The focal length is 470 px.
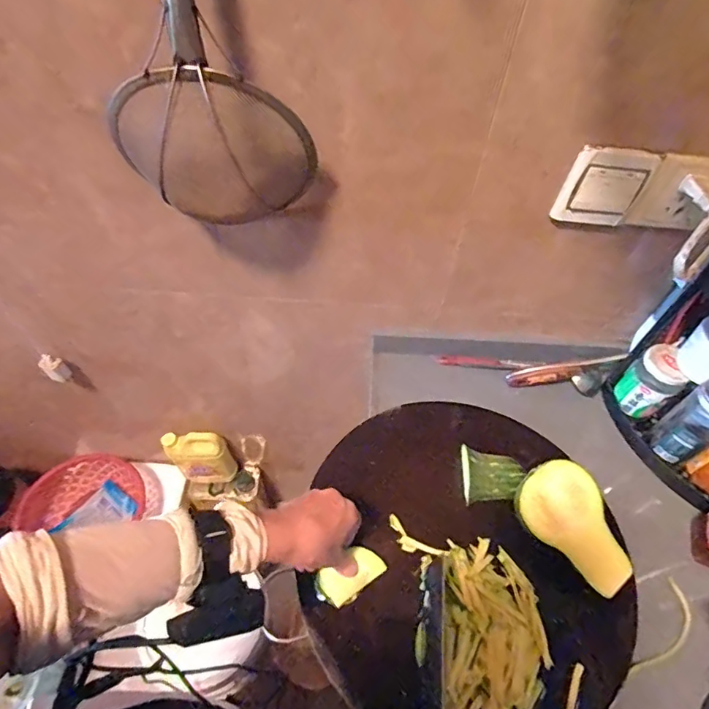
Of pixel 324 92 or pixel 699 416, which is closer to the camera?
pixel 324 92

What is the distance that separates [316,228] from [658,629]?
726mm

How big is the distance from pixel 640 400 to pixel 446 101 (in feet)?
1.553

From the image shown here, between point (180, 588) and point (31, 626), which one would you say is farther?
point (180, 588)

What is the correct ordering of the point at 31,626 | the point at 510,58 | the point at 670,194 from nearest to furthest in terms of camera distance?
the point at 31,626
the point at 510,58
the point at 670,194

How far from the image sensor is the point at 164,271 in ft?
2.374

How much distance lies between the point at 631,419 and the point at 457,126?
483mm

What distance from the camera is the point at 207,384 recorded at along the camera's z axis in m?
1.117

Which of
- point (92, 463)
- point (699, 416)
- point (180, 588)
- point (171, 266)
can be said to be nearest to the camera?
point (180, 588)

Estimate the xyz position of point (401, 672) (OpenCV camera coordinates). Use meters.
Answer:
(0.047, 0.314, 0.462)

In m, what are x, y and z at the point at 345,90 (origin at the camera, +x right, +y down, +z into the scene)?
(-0.009, -0.250, 0.443)

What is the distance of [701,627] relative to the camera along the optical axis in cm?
60.8

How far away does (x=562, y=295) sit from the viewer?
0.657 metres

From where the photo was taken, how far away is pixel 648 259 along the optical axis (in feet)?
2.012

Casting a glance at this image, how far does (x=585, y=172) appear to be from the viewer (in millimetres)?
494

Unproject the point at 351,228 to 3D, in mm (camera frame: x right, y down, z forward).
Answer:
(-4, -162, 600)

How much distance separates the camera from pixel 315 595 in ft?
1.663

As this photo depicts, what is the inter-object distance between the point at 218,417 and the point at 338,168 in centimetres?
82.7

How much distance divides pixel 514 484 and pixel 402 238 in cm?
33.3

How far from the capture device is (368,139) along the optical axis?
48.7 cm

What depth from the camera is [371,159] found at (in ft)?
1.667

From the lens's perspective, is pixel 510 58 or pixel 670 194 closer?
pixel 510 58

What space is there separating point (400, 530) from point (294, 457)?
2.321 feet
